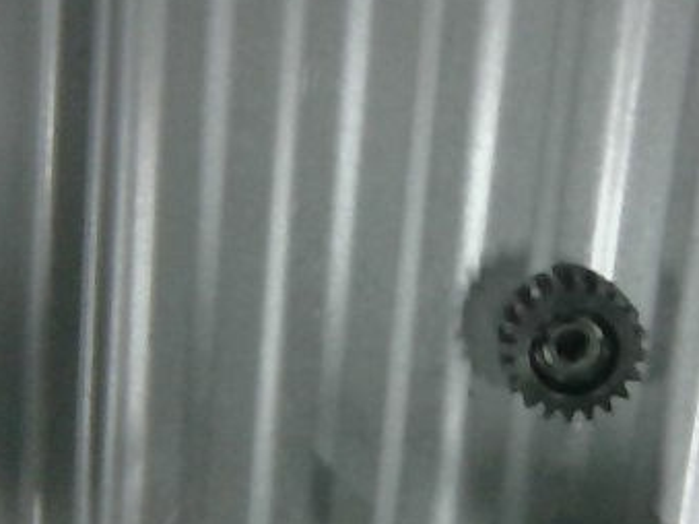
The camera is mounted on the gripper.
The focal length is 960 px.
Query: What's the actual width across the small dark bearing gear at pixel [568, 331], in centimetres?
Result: 2.1 centimetres, roughly.
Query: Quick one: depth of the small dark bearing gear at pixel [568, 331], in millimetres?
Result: Roughly 140 millimetres.
